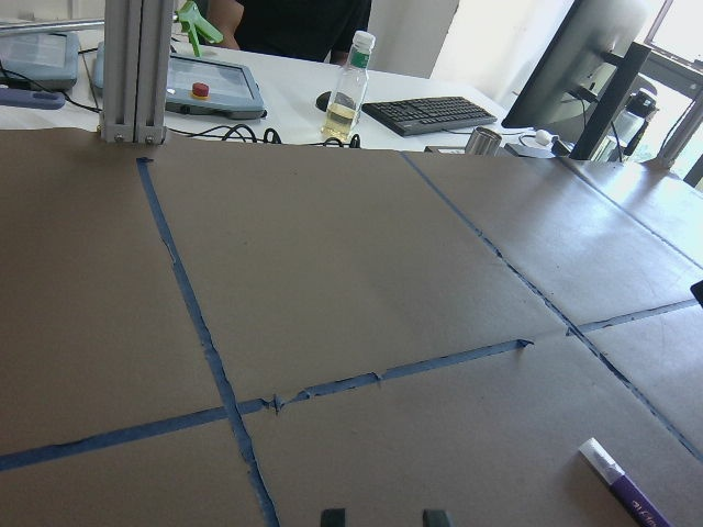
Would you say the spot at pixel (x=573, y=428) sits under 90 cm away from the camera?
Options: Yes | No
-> Yes
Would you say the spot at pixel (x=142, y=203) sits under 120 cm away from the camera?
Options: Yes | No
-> Yes
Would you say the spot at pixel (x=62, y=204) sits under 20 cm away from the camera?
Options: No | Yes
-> No
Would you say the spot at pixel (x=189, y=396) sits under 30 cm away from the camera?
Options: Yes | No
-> No
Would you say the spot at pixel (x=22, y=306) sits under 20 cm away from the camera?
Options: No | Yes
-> No
